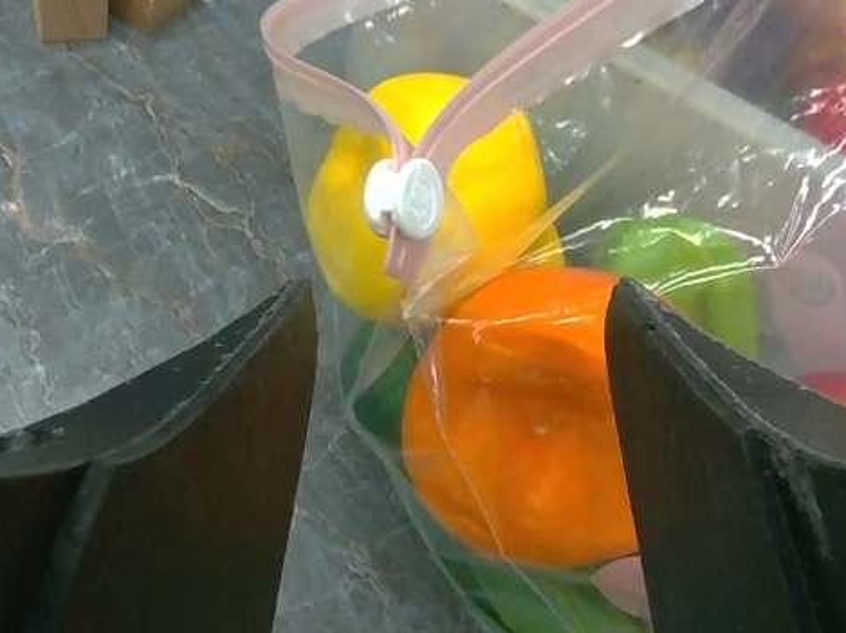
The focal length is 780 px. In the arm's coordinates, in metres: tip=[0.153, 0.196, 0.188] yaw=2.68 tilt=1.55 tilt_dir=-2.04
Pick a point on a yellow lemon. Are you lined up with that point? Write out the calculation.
Yellow lemon: pixel (496, 184)
Where the gripper would land if lowered straight down: (282, 537)
Error right in the picture ~ 0.018 m
Error up in the picture ~ 0.049 m
Picture right, in the arm's axes = (cos(yaw), sin(yaw)) = (cos(2.68), sin(2.68)) = (-0.895, 0.445)
Picture up, in the arm's axes = (-sin(yaw), cos(yaw)) = (-0.445, -0.895)
Move = error right * picture right + error up * picture up = 0.018 * (-0.895, 0.445) + 0.049 * (-0.445, -0.895) = (-0.038, -0.036) m
Goal = tip + move = (0.153, 0.196) + (-0.038, -0.036) = (0.115, 0.160) m
Length of the move = sqrt((-0.038)**2 + (-0.036)**2) = 0.052 m
Lined up (within 0.02 m)? 0.052 >= 0.02, so no
